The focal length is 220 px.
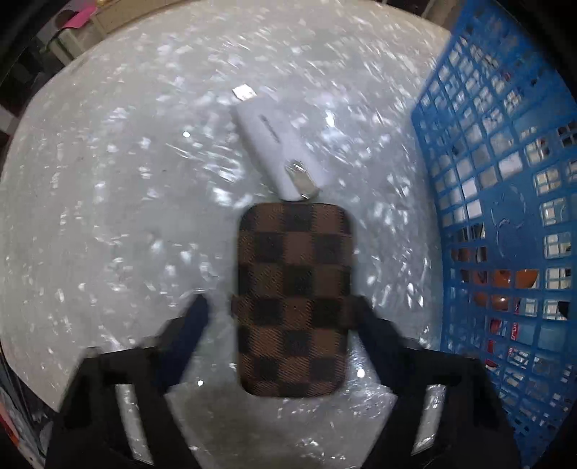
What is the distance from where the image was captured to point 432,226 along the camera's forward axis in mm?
126

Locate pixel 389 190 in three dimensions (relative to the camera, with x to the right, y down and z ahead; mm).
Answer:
(68, -32, 129)

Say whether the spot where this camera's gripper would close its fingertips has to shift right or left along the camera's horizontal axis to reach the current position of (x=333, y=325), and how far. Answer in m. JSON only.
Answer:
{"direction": "right", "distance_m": 0.025}

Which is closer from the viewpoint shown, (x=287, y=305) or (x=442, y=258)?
(x=287, y=305)

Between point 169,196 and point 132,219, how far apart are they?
0.105ft

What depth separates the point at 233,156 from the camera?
128 millimetres

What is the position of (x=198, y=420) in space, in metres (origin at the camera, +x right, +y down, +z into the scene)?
(-0.059, 0.126, 0.107)

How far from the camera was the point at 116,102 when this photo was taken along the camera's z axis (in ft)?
0.438

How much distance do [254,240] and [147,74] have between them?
202 millimetres

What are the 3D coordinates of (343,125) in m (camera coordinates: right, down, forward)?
(0.041, -0.078, 0.134)

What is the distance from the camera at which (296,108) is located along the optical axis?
13.4 cm

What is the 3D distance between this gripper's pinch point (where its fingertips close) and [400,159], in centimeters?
12.3

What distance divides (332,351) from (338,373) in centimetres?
1.5

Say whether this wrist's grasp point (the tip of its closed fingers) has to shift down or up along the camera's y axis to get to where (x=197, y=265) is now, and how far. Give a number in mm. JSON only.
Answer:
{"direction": "up", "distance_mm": 20}

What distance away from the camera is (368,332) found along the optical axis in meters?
0.082

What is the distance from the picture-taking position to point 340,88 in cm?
13.8

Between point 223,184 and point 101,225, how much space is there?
100 mm

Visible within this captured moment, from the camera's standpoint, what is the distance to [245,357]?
0.100m

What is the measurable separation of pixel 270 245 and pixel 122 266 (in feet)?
0.339

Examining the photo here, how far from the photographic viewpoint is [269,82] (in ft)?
0.449

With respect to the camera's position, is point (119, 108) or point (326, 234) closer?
point (326, 234)

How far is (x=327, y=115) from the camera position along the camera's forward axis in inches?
5.28

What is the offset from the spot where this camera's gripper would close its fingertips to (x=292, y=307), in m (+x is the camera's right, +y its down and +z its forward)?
(0.004, -0.003, -0.028)

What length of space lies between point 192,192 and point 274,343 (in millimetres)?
99

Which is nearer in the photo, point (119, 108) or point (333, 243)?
point (333, 243)
